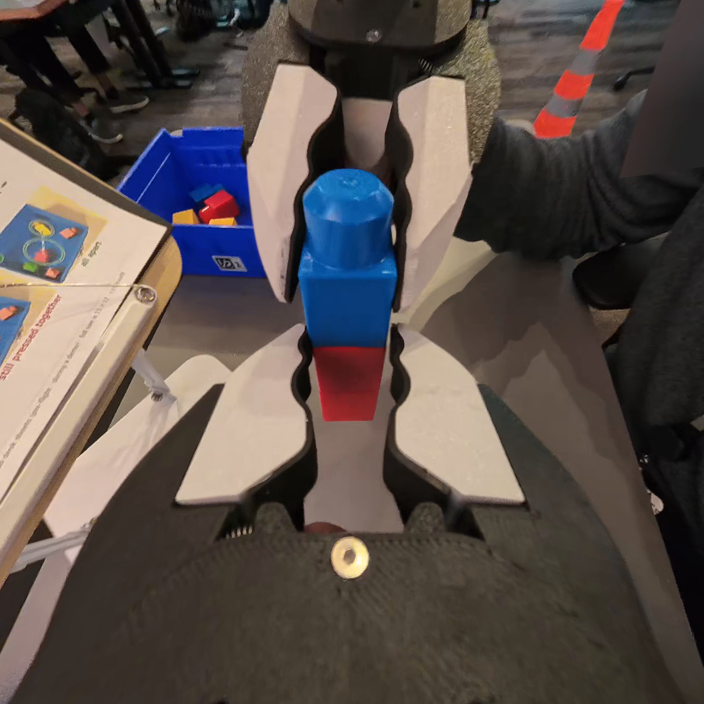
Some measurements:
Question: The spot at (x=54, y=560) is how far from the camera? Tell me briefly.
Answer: Depth: 28.7 centimeters.

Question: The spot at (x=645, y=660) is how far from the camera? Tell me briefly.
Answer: Depth: 4.2 centimeters.

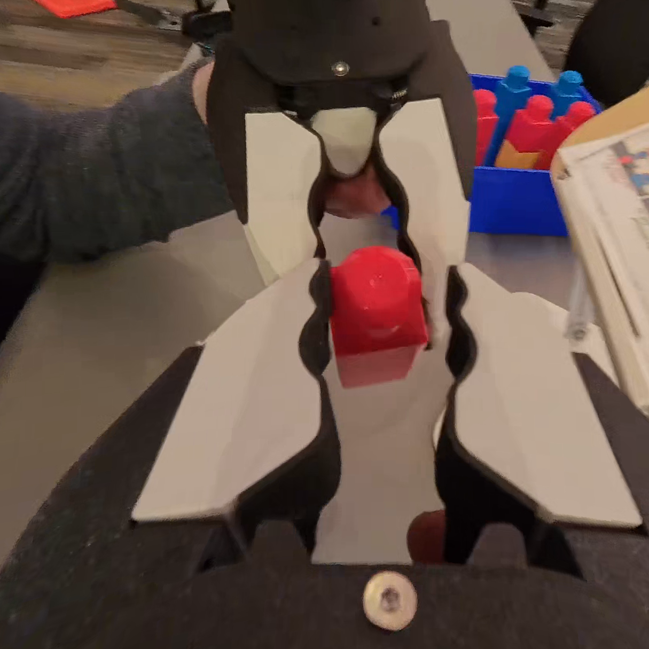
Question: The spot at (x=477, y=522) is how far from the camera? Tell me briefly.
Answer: Depth: 7.3 centimeters.

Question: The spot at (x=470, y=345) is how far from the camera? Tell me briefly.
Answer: Depth: 9.1 centimeters.

